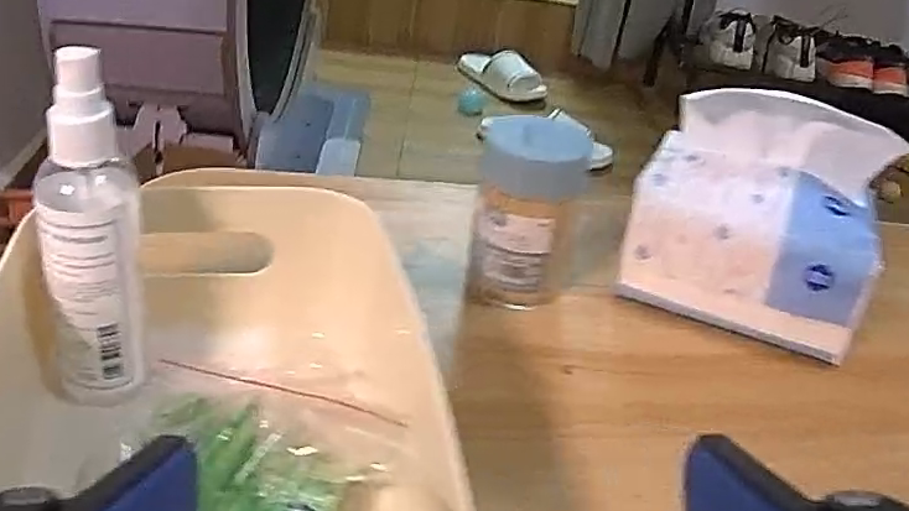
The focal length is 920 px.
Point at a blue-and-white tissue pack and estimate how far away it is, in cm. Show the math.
Location: (752, 230)
Opposite edges: (725, 328), (801, 95)
Size in pixels = sqrt((801 - 725)**2 + (328 - 95)**2) = 245 px
True size ~ 11.4 cm
Distance = focal length * true size / size in pixels = 920 * 11.4 / 245 = 42.8 cm
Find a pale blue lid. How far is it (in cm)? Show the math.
Location: (531, 157)
Opposite edges: (483, 153), (588, 161)
Size in pixels = sqrt((588 - 483)**2 + (161 - 153)**2) = 105 px
True size ~ 4.5 cm
Distance = focal length * true size / size in pixels = 920 * 4.5 / 105 = 39.4 cm
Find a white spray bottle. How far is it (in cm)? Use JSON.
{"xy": [84, 191], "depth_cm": 28.6}
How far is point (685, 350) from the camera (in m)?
0.41
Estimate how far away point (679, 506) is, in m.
0.32
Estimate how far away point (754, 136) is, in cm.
41.3
